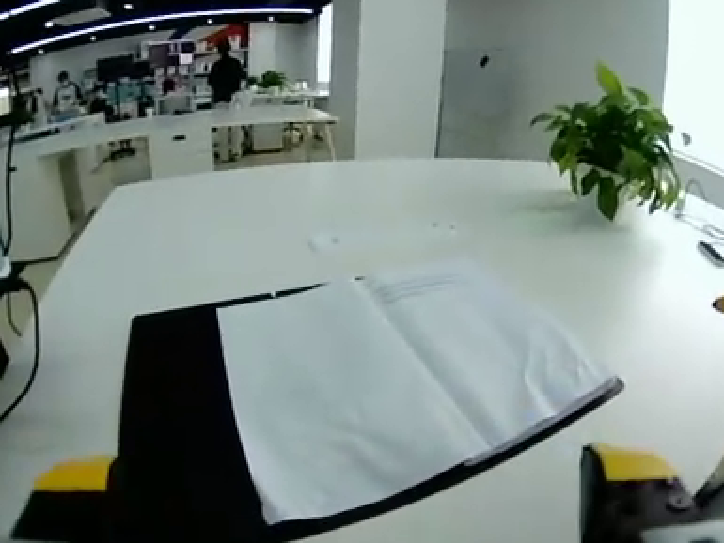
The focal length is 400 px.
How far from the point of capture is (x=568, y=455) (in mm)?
286

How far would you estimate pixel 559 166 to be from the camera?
0.916m

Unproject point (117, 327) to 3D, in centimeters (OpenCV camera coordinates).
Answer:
(-29.9, 6.8, 41.6)

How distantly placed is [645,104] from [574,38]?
7.134 ft

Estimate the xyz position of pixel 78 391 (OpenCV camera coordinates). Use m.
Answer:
(-0.292, 0.123, 0.316)

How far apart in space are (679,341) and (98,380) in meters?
0.735

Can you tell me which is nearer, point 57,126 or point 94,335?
point 94,335

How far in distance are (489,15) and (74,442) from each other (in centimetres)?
400.7

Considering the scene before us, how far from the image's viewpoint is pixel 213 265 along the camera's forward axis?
56.5 cm

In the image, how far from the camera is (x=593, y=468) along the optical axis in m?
0.084

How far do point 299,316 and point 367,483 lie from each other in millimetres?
228

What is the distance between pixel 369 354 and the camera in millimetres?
393

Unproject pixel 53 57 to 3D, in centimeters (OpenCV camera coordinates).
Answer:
(-520.7, -368.8, 442.8)

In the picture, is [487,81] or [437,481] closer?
[437,481]

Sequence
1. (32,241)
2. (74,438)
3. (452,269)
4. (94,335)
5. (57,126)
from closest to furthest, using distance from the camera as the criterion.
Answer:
1. (74,438)
2. (94,335)
3. (452,269)
4. (32,241)
5. (57,126)

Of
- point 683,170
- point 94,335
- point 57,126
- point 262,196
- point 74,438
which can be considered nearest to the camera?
point 74,438

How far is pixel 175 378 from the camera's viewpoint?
353 mm

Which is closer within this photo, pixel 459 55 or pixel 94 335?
pixel 94 335

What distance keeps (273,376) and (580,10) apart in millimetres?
3223

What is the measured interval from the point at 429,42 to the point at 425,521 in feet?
10.641

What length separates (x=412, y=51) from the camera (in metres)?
2.734

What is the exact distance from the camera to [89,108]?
449.3cm

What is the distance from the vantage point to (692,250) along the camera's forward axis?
74.7 cm
